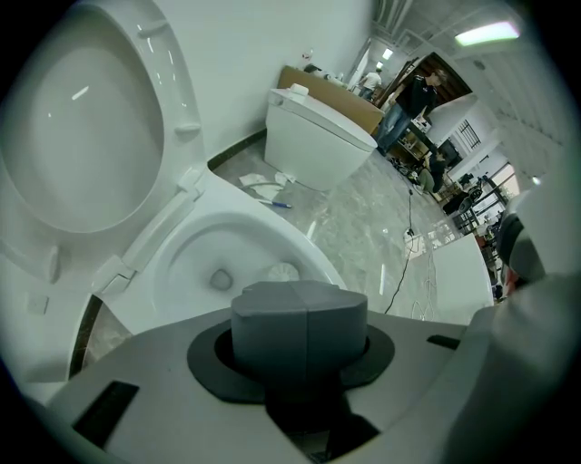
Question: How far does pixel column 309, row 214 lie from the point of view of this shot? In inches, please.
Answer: 34.2 inches

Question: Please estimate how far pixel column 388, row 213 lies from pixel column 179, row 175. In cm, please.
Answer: 159.8 centimetres

